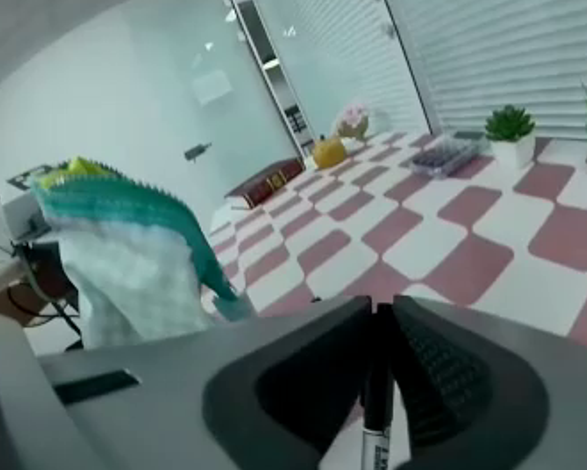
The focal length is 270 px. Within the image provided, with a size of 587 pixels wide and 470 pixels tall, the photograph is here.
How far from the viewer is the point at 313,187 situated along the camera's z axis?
657mm

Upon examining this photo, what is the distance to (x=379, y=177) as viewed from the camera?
1.680 feet

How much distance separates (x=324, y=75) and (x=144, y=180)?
1.902 m

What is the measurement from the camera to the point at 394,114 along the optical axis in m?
0.696

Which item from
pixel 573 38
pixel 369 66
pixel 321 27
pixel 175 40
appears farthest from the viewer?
pixel 175 40

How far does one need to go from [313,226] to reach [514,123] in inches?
14.45

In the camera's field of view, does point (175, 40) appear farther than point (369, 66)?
Yes

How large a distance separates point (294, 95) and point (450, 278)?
5.042ft

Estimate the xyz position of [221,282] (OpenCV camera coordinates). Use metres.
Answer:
(-0.046, 0.030, 0.182)

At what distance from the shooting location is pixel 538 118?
0.296 metres

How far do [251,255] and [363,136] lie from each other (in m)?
0.530

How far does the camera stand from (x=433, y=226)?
1.003 feet

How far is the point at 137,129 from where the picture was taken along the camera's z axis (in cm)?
213.7

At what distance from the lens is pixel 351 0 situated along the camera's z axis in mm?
552

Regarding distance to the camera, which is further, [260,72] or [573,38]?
[260,72]

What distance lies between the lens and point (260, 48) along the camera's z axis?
6.835 feet

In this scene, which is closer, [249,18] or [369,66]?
[369,66]

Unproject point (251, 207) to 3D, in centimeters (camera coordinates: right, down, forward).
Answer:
(-11.4, -7.2, 75.7)

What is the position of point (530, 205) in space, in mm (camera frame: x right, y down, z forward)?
(262, -20, 225)

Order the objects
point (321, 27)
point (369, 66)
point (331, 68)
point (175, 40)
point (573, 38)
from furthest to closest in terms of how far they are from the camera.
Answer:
point (175, 40), point (331, 68), point (321, 27), point (369, 66), point (573, 38)

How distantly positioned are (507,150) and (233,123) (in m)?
2.263

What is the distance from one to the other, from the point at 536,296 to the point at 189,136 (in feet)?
8.007

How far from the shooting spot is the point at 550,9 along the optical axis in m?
0.168
